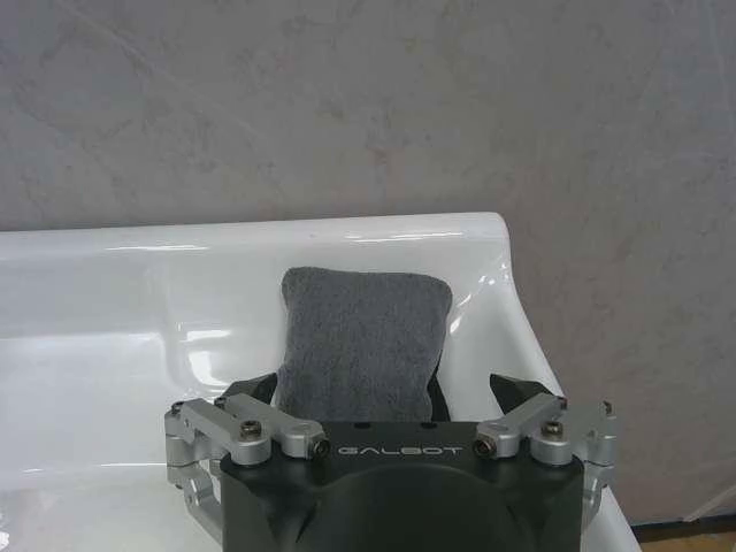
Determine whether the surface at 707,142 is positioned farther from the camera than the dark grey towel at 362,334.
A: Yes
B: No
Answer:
A
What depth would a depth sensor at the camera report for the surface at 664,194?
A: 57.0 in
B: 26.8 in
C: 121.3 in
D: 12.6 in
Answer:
D
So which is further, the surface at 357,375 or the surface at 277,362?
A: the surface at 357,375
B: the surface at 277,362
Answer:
B
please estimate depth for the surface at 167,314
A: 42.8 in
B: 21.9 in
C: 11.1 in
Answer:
C
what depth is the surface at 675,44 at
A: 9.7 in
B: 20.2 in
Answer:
A
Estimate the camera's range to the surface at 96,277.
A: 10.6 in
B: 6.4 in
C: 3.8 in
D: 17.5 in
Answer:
A
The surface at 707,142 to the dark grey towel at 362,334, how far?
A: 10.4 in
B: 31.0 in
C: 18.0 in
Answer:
A
